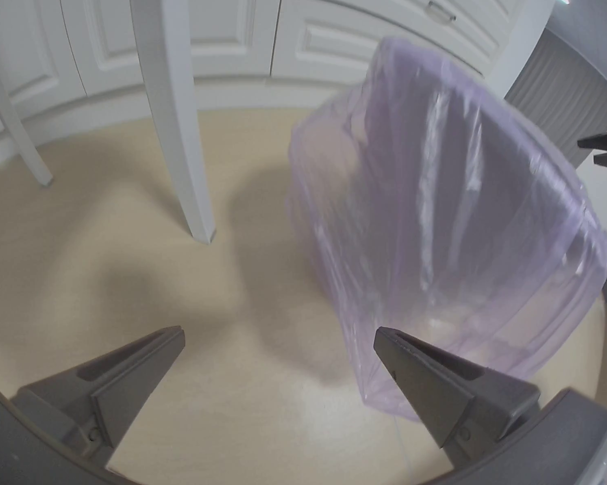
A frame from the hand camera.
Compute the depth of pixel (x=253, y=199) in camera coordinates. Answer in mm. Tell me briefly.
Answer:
From the lens, pixel (x=253, y=199) is about 304 mm away.
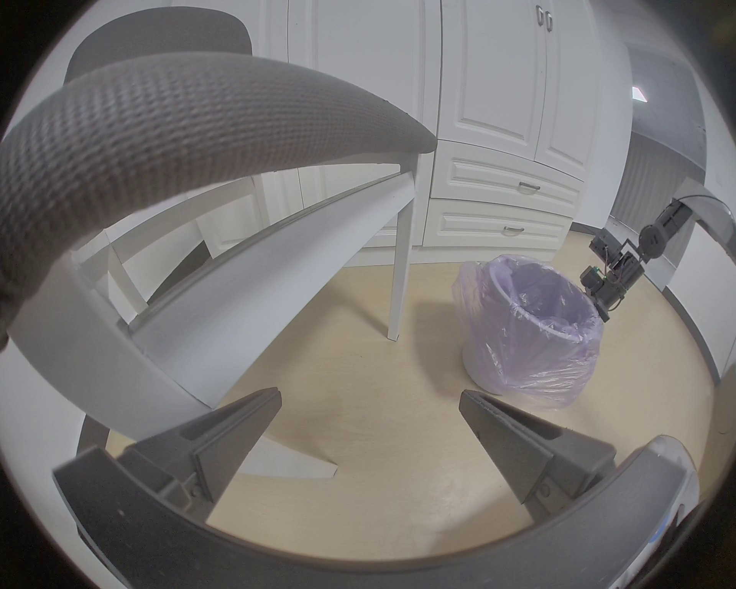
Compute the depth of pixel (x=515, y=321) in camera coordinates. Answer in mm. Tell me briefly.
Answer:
From the lens, pixel (x=515, y=321) is about 247 mm away.
